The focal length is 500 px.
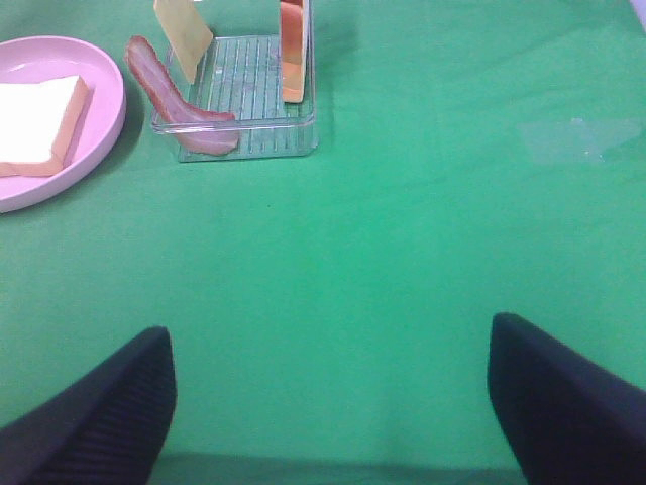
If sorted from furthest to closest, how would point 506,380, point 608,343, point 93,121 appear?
1. point 93,121
2. point 608,343
3. point 506,380

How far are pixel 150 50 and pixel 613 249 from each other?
14.83 inches

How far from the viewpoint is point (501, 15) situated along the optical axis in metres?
0.53

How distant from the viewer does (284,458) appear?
0.30m

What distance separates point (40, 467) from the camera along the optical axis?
6.7 centimetres

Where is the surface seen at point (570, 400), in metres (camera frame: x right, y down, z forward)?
(0.042, 0.030, 0.086)

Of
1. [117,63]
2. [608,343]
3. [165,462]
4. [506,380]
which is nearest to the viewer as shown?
[506,380]

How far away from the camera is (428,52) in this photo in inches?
19.73

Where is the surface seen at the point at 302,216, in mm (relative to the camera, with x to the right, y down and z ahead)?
(-16, -6, 399)

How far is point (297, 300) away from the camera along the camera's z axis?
35.9 cm

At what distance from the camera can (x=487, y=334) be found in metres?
0.34

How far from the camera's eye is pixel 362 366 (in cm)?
33.1

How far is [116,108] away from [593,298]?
0.41 metres

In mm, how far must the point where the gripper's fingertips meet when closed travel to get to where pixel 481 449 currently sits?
227

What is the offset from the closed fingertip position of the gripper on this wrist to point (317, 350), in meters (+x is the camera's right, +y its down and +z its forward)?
(-0.004, 0.053, 0.218)

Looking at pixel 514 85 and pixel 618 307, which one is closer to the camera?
pixel 618 307

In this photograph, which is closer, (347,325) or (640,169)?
(347,325)

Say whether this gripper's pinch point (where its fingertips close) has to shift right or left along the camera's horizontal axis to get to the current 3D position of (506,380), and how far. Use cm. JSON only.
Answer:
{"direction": "right", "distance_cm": 4.0}

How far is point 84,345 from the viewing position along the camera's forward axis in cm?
34.8

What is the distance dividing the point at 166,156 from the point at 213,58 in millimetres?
131

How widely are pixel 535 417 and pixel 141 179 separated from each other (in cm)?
38.9

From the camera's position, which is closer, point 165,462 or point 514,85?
point 165,462

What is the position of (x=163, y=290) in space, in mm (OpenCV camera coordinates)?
(-116, 49, 369)

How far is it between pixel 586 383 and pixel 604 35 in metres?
0.52

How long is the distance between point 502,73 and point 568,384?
446mm

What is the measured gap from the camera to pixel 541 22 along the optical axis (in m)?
0.52

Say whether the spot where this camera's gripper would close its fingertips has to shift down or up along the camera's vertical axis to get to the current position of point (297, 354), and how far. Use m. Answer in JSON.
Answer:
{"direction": "down", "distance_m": 0.056}
